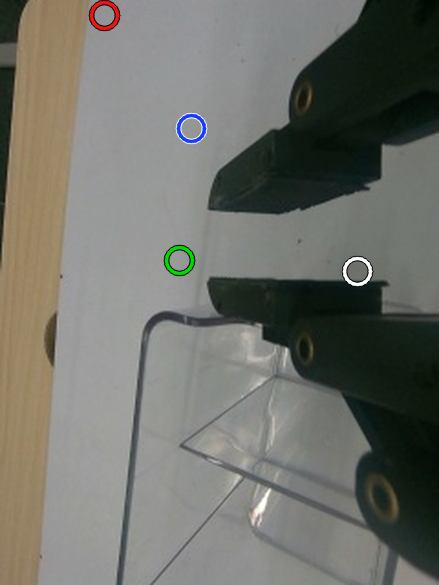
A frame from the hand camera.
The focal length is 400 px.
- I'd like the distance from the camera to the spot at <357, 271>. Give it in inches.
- That's 6.7 inches.
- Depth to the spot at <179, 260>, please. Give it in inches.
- 8.5 inches from the camera.
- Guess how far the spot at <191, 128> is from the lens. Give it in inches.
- 8.1 inches or so.
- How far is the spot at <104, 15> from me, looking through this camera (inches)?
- It's 9.0 inches away.
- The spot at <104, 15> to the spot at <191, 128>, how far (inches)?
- It's about 3.9 inches.
